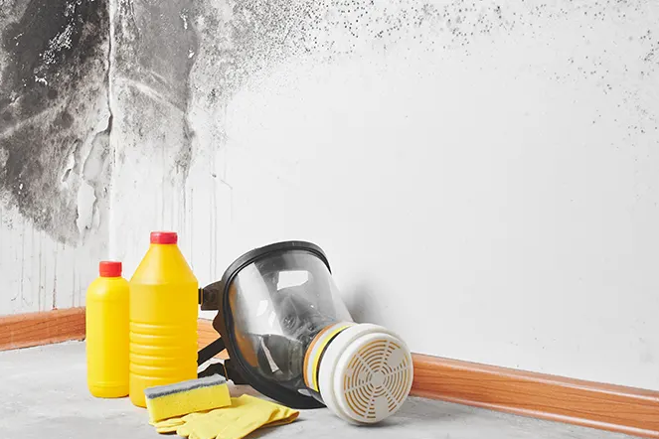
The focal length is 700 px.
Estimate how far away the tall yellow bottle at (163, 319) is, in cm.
136.9
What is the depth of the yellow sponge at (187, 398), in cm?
128.0
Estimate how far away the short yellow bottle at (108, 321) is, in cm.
143.5
